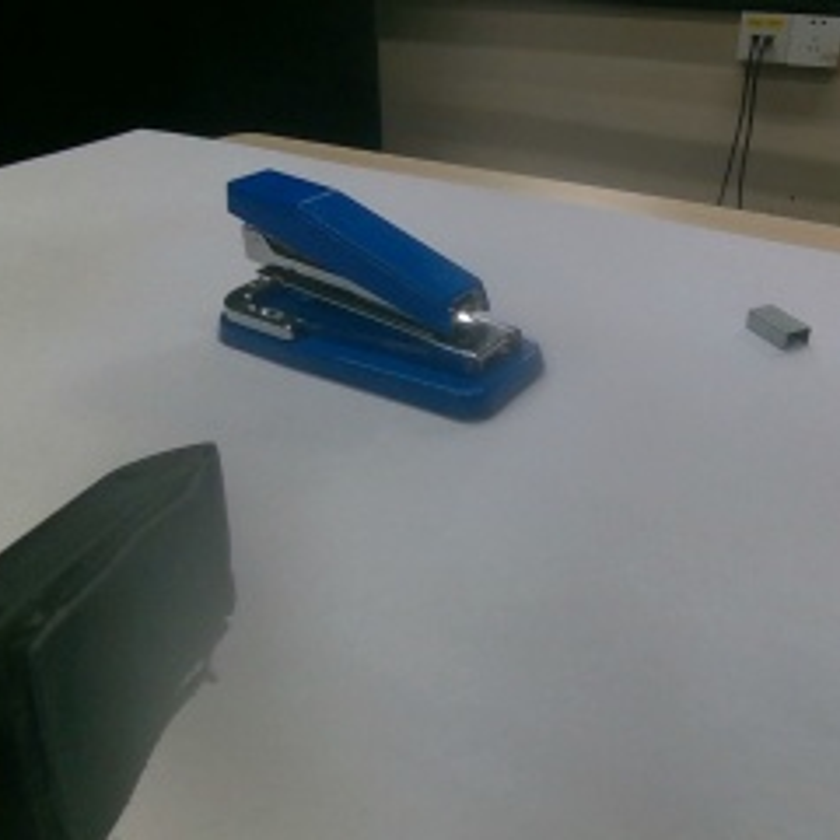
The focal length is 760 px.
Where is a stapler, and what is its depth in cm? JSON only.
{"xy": [358, 309], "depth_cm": 28.4}
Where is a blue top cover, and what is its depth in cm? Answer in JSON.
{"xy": [334, 236], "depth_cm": 27.4}
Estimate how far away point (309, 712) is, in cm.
17.0
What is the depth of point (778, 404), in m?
0.269
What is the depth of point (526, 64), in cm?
146.3
